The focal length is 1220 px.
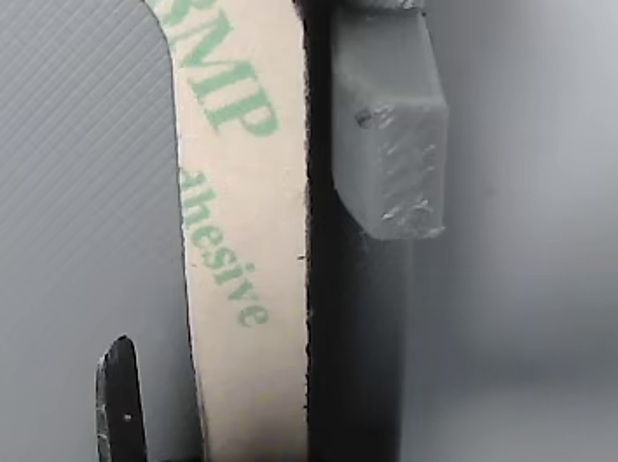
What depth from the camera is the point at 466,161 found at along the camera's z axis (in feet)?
0.584

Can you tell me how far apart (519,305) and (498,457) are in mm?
32

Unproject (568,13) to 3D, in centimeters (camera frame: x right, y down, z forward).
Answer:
(3.7, -3.1, 16.6)

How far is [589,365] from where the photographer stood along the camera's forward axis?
0.198 meters

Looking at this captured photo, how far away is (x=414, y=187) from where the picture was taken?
3.85 inches

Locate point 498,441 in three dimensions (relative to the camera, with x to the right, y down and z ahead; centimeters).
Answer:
(3.3, 3.7, 20.6)

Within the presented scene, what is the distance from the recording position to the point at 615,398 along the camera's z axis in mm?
201

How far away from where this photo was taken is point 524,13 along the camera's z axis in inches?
6.53

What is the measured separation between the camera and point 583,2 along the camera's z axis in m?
0.165

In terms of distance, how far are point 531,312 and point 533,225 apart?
0.054ft

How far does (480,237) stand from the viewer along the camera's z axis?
0.185 m

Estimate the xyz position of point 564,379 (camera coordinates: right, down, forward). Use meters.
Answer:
(0.043, 0.025, 0.199)

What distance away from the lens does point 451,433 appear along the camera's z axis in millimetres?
205

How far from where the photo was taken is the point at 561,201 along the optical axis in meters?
0.181
